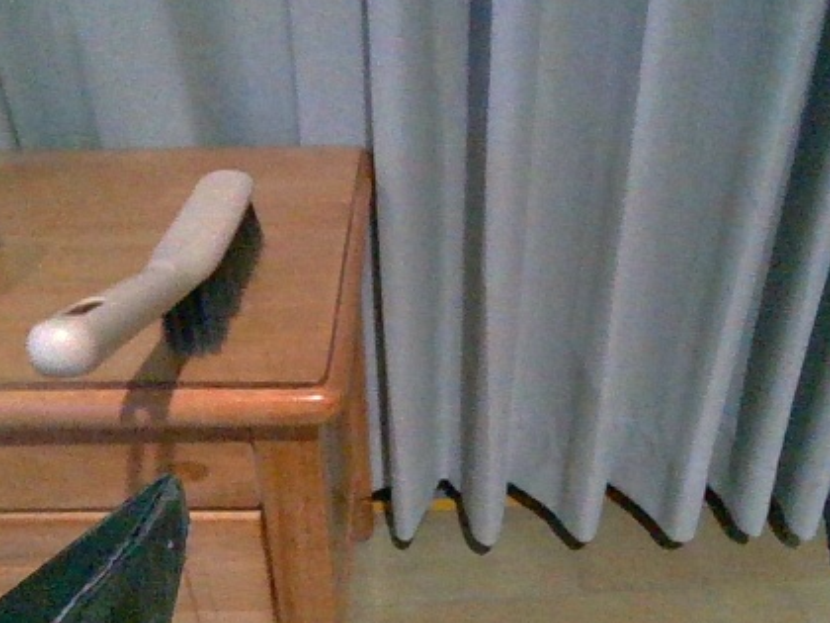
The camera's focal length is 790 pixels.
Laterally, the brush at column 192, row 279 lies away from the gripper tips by 137 millimetres left.
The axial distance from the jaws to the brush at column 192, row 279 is 295 millimetres.
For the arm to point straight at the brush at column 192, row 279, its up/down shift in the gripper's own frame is 115 millimetres down.
